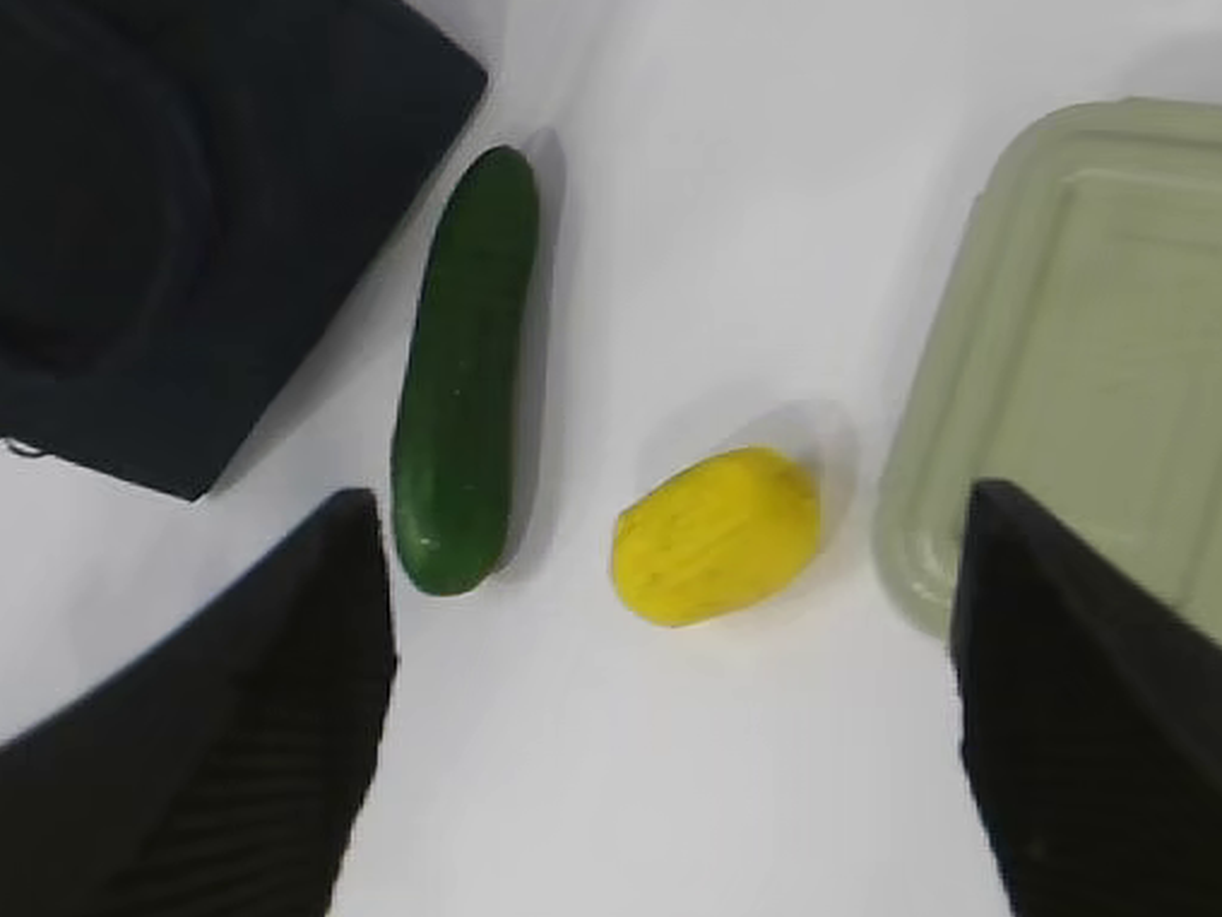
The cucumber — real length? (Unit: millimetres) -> roughly 173 mm
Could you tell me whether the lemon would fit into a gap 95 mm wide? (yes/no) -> yes
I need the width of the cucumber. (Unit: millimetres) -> roughly 41 mm
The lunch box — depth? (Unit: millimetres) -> roughly 266 mm
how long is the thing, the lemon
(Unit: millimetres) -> roughly 66 mm
